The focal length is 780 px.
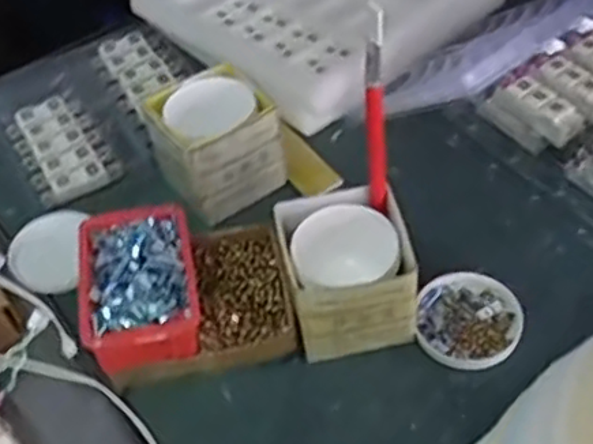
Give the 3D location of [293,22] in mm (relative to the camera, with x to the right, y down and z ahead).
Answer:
(-3, -259, 1008)

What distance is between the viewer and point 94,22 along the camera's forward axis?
5.405ft

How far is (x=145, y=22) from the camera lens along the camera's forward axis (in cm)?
110.3

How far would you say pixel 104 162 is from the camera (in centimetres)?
93.3

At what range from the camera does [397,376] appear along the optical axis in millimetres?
725

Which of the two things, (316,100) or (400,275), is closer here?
(400,275)

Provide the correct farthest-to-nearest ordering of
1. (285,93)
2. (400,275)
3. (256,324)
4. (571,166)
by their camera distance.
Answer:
(285,93)
(571,166)
(256,324)
(400,275)

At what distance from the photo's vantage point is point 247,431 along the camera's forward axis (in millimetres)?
702

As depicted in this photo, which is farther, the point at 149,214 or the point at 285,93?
the point at 285,93

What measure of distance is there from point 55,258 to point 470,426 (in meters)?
0.47

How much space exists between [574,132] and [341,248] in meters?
0.30

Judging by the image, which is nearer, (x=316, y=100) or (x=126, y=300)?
(x=126, y=300)

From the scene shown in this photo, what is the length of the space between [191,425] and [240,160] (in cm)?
28.1

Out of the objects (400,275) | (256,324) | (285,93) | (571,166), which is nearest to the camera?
(400,275)

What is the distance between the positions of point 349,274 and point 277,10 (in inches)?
17.40

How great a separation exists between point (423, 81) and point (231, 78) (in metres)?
0.25

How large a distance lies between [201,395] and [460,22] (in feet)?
2.32

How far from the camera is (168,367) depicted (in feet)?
2.28

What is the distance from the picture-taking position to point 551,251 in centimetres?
81.8

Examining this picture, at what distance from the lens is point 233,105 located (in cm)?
82.7

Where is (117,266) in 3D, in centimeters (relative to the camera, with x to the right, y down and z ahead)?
(-16.4, 4.1, 71.9)

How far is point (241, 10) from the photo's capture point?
1.04 metres

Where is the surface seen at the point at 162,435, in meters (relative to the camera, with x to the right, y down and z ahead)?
(-0.118, 0.188, 0.690)
